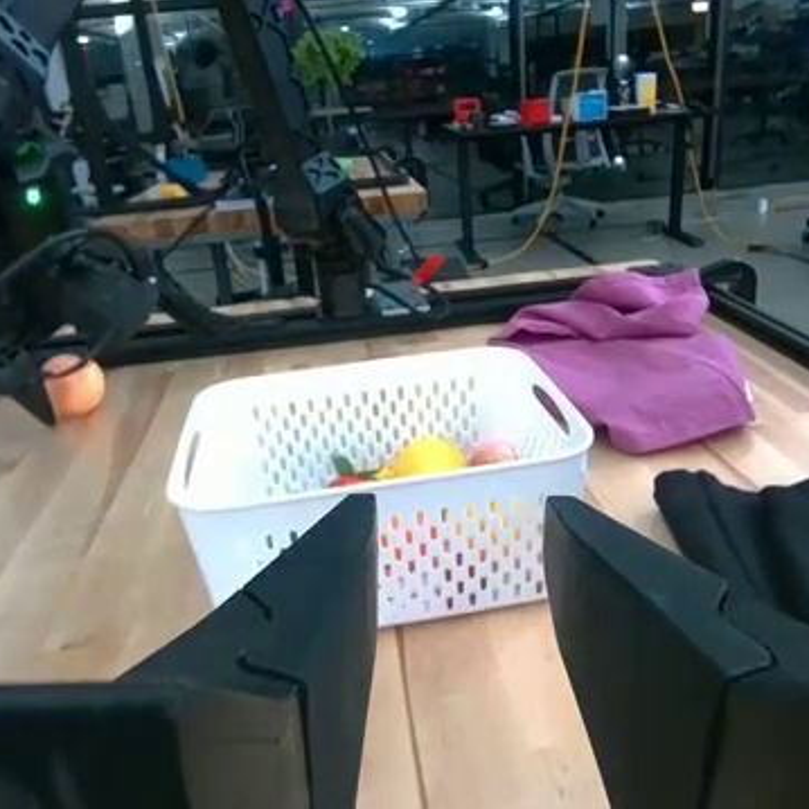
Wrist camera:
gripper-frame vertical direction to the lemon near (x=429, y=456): down
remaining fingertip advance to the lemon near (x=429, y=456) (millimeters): 266
